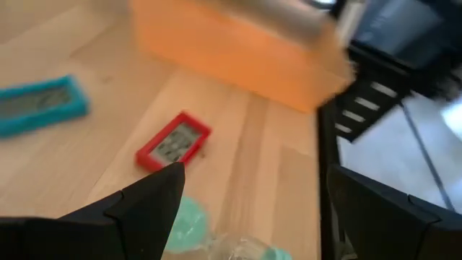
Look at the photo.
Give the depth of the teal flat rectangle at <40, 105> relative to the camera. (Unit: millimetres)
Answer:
177 millimetres
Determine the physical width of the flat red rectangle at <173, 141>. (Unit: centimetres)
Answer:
3.6 centimetres
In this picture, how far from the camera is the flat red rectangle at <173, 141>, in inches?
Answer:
7.9 inches
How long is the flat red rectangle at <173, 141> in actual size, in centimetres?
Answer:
6.2 centimetres
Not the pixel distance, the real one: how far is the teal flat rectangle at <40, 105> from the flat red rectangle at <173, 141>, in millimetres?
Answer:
103 millimetres
